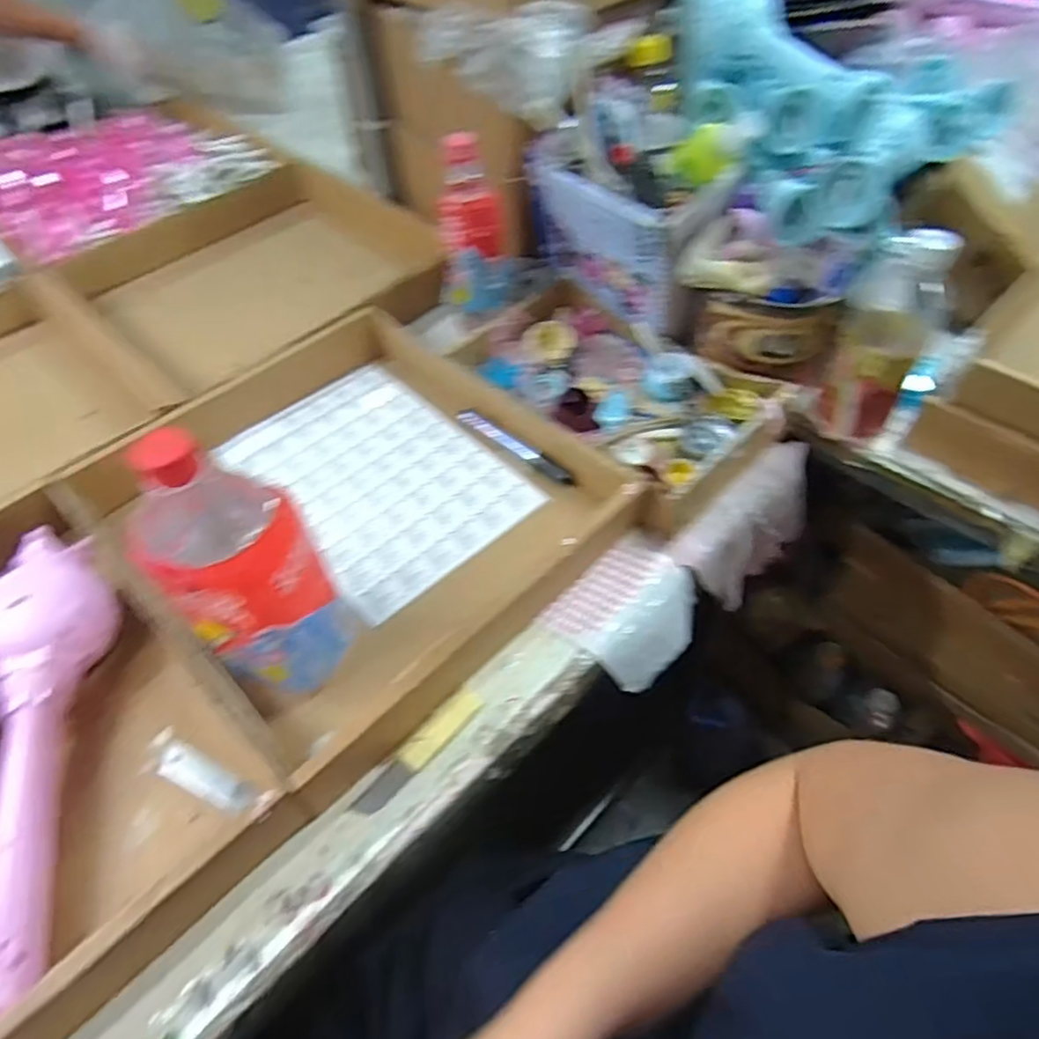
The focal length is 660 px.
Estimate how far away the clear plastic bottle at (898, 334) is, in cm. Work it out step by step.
Opposite edges: (920, 228), (855, 440)
Real size ≈ 19.8 cm
Size in the image = √((920 − 855)² + (440 − 228)²) = 222 px
Distance from the camera = focal length × real size / size in the image = 660 × 19.8 / 222 = 58.9 cm
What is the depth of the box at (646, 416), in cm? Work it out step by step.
Opposite edges: (528, 297), (735, 478)
Real size ≈ 27.1 cm
Size in the image = √((735 − 528)² + (478 − 297)²) = 275 px
Distance from the camera = focal length × real size / size in the image = 660 × 27.1 / 275 = 65.0 cm
